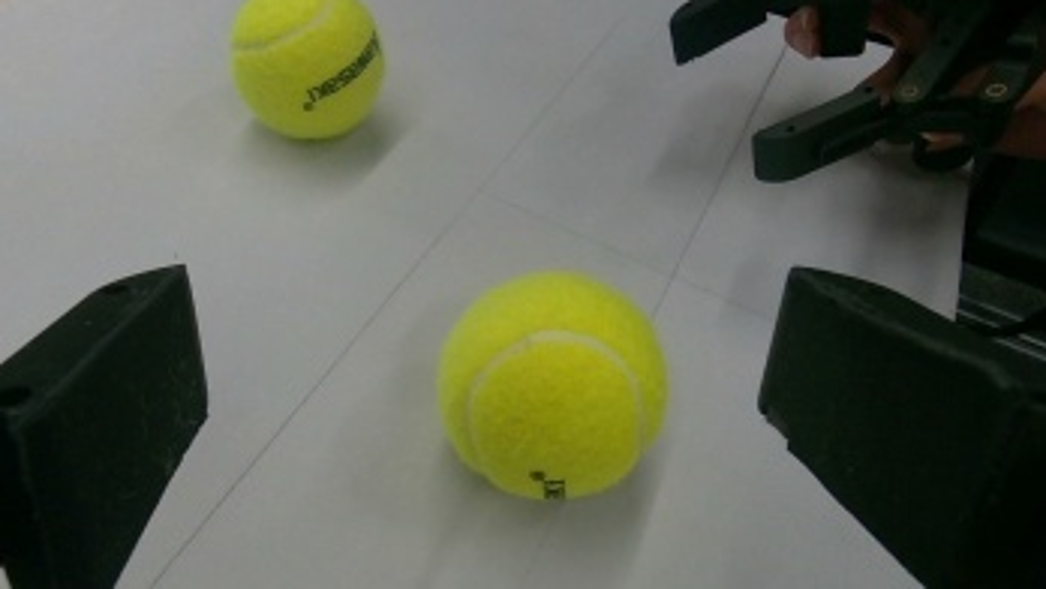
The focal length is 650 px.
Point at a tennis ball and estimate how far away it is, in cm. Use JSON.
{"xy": [551, 371], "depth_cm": 16.5}
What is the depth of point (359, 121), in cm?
29.3
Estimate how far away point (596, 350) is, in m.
0.168
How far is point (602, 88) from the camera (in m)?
0.351
